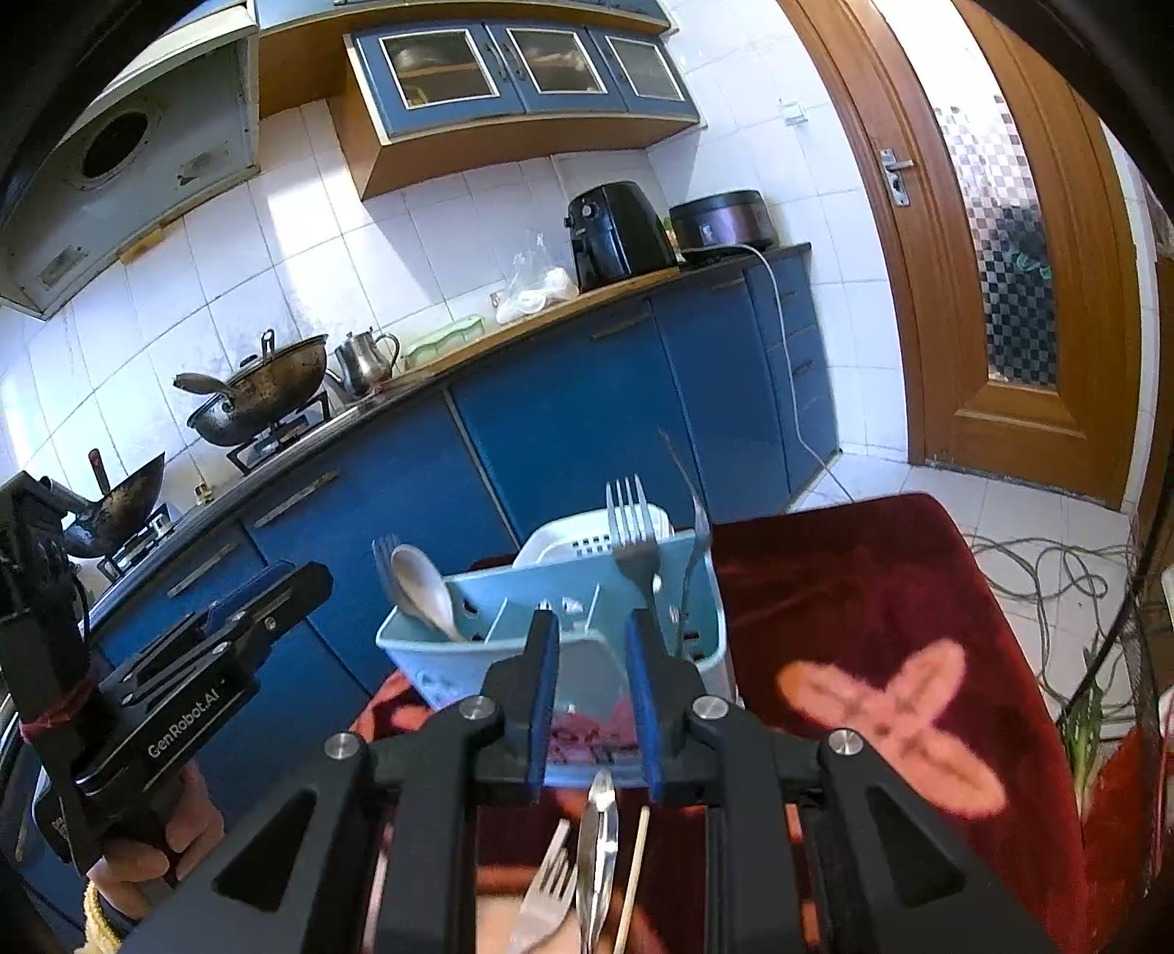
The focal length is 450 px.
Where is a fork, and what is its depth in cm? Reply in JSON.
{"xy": [633, 538], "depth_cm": 23.9}
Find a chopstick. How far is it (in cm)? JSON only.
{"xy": [642, 833], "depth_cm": 20.7}
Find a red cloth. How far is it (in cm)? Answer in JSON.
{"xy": [862, 588], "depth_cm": 31.2}
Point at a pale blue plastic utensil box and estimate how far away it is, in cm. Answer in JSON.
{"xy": [588, 594], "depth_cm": 25.6}
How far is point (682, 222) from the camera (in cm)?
117.7
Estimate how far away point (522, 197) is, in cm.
113.0
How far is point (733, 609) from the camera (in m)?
0.353
